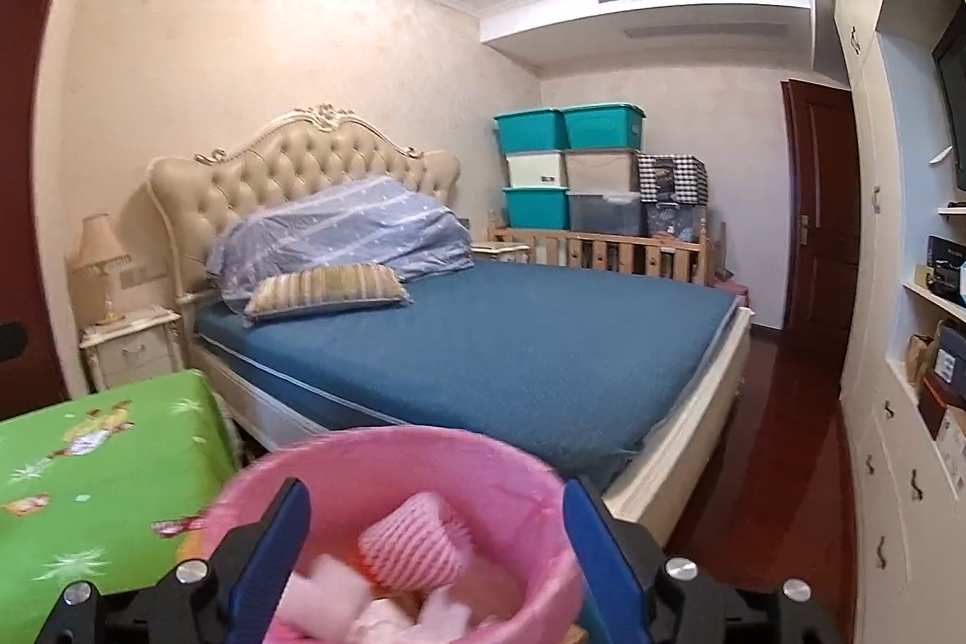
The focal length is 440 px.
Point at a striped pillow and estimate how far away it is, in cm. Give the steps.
Pixel: (327, 289)
Edge pixels: (248, 299), (401, 280)
Apparent span = √((401 - 248)² + (299 - 280)²) = 154 px
Physical span ≈ 53.1 cm
Distance from the camera = focal length × physical span / apparent span = 440 × 53.1 / 154 = 151.7 cm
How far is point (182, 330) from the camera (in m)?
1.825
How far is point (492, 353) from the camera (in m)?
0.964
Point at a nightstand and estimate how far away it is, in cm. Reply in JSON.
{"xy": [133, 345], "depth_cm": 148.2}
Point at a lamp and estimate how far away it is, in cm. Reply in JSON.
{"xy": [100, 257], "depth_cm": 141.8}
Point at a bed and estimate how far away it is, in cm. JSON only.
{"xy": [510, 349], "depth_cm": 99.3}
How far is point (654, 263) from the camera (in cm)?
260.3
